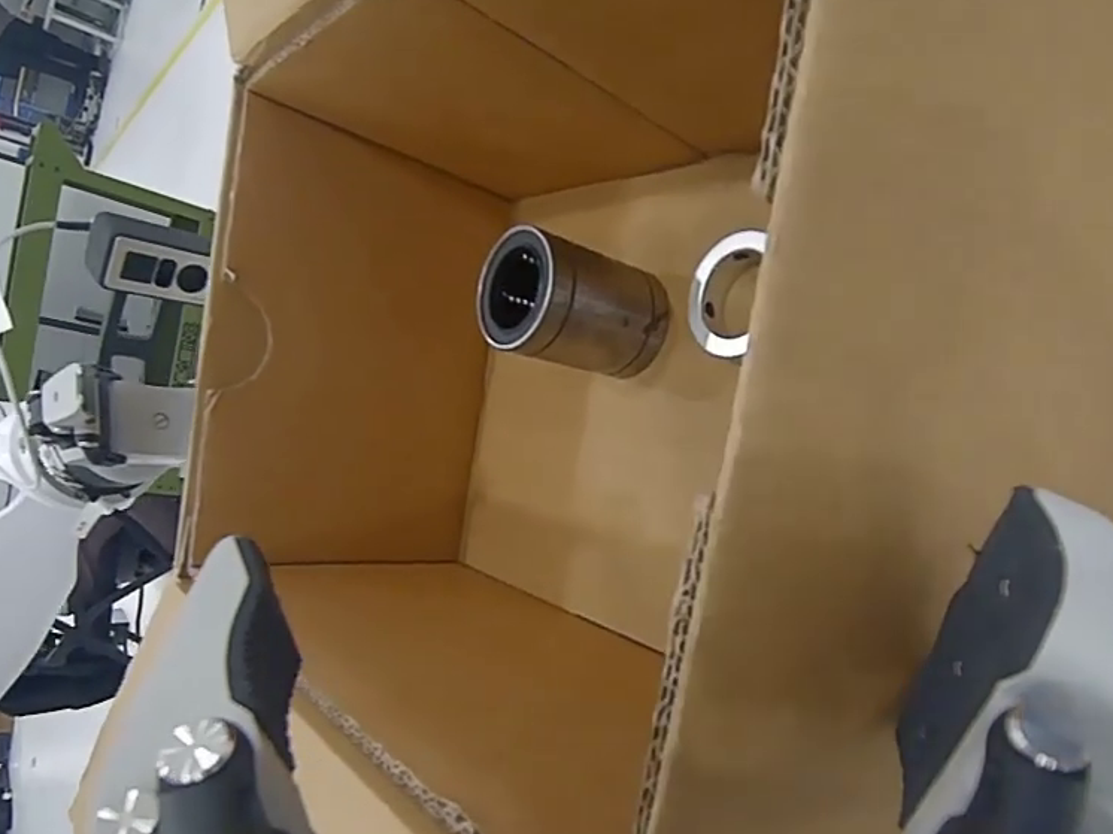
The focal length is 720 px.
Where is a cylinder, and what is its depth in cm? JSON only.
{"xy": [569, 302], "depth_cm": 28.1}
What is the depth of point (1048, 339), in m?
0.130
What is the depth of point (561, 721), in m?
0.231
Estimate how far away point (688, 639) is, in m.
0.115
